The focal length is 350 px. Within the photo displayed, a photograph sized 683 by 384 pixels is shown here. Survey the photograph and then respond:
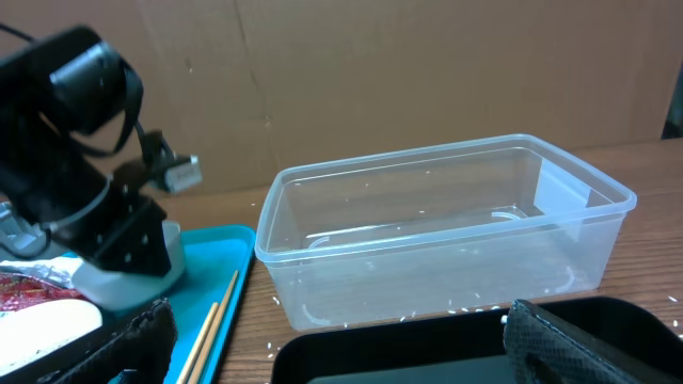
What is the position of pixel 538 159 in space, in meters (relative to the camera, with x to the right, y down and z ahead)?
(0.229, -0.035, 0.394)

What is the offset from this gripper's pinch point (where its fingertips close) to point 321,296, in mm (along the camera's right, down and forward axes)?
(-14, 58, 209)

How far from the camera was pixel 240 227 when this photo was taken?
48.7cm

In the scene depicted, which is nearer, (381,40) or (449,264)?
(449,264)

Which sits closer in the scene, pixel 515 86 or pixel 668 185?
pixel 668 185

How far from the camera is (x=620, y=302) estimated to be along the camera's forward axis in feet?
0.814

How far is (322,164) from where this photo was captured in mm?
429

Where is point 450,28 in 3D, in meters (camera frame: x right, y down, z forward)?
(0.169, -0.244, 0.518)

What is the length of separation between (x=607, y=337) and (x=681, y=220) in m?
0.235

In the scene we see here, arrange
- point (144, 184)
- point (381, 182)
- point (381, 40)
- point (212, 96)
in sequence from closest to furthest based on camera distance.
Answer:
1. point (144, 184)
2. point (381, 182)
3. point (381, 40)
4. point (212, 96)

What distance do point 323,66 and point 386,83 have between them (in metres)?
0.105

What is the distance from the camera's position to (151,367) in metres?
0.085

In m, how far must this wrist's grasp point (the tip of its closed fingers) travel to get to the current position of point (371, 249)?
0.177

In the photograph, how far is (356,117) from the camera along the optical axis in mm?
588

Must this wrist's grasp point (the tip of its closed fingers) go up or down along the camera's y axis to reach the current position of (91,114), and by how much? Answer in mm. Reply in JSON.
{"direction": "up", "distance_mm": 92}

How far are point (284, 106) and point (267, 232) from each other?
0.324m

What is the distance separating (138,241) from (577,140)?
2.197 feet

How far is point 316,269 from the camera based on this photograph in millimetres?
284

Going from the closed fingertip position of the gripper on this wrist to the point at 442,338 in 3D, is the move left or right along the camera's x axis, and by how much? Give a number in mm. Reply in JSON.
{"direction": "right", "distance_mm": 80}

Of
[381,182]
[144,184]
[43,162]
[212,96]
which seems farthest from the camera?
[212,96]

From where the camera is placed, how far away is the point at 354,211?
45.4cm

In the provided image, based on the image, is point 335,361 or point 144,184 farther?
point 144,184

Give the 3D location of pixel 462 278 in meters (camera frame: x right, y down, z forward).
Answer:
(0.108, 0.077, 0.300)

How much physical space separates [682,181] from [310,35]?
0.554 meters

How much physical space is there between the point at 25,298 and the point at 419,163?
0.484 m

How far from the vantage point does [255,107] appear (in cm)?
58.6

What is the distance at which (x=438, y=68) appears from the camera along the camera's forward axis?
0.546m
